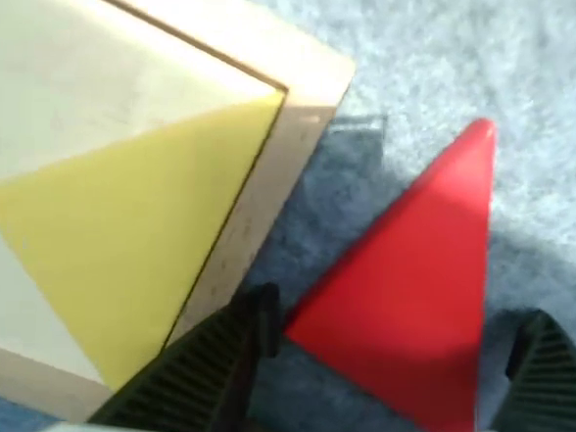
As far as I can tell, the surface at 229,381 is 3.4 inches from the camera.
How much farther the surface at 527,300 is than the surface at 208,398 from the camera: 0.9 inches.
The camera is separated from the surface at 113,56 by 3.4 inches.
The surface at 461,163 sits 3.3 inches from the camera.
distance from the surface at 531,359 to the surface at 113,56 is roughly 4.0 inches
The camera sees the surface at 479,79 at a depth of 3.4 inches.
From the surface at 461,163 to the surface at 229,381 it is 2.4 inches.
